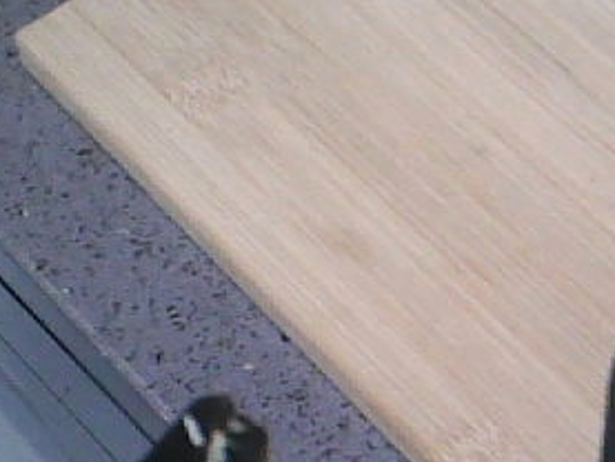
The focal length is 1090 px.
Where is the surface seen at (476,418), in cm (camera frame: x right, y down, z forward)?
(4.5, 5.0, 29.0)

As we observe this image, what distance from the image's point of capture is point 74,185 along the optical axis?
33.7cm

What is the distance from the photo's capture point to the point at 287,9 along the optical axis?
0.351m

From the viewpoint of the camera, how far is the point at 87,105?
13.20 inches

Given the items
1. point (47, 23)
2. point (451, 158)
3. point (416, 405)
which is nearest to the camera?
point (416, 405)

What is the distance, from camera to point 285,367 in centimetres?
31.2

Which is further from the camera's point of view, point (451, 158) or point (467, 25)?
point (467, 25)

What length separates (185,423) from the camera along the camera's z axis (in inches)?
4.20

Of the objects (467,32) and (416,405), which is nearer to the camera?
(416,405)

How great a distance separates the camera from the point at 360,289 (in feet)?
1.006

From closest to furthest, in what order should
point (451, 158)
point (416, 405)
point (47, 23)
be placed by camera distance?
point (416, 405)
point (451, 158)
point (47, 23)

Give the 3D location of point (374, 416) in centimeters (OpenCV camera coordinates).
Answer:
(1.8, 5.0, 29.9)

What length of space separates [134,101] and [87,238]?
0.143 ft

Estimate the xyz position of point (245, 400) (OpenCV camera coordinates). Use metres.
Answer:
(-0.017, 0.047, 0.308)

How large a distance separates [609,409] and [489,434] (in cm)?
18.4

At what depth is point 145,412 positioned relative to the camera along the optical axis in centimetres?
32.1

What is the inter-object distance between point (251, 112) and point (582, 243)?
0.350ft

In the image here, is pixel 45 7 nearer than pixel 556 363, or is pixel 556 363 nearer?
pixel 556 363

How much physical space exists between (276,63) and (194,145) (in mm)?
39

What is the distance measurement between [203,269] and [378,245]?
2.07 inches

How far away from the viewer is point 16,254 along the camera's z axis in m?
0.327

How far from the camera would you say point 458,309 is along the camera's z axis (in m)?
0.304
